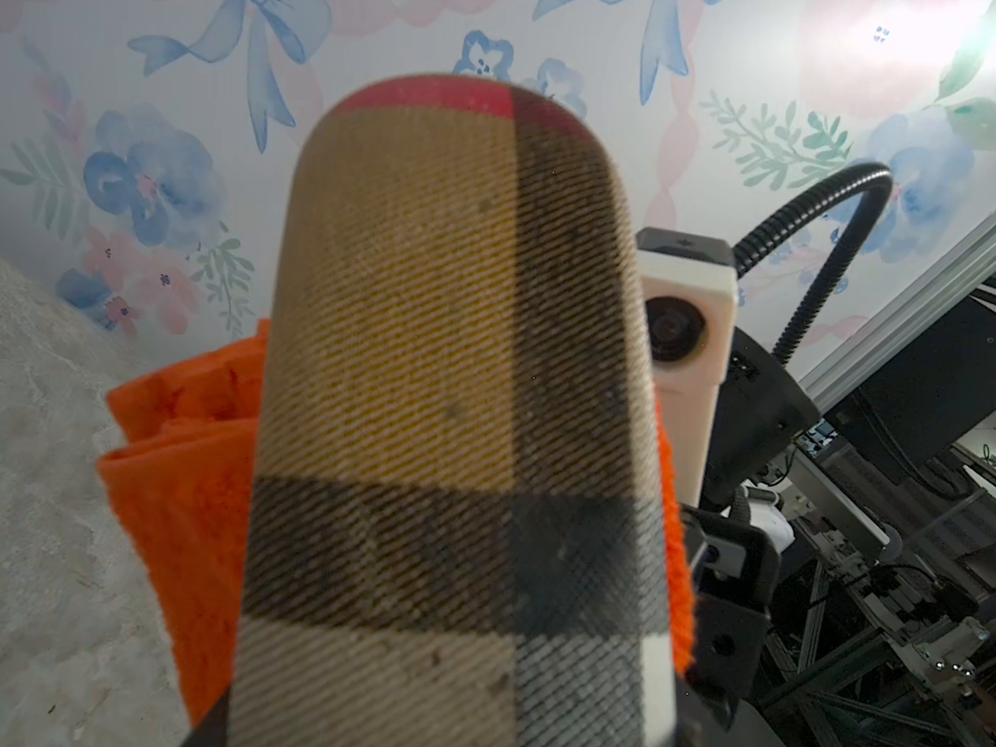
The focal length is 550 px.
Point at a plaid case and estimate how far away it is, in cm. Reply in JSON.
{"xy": [454, 689], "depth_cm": 6.1}
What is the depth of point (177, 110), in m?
0.579
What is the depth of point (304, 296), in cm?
7.2
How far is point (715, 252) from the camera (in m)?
0.165
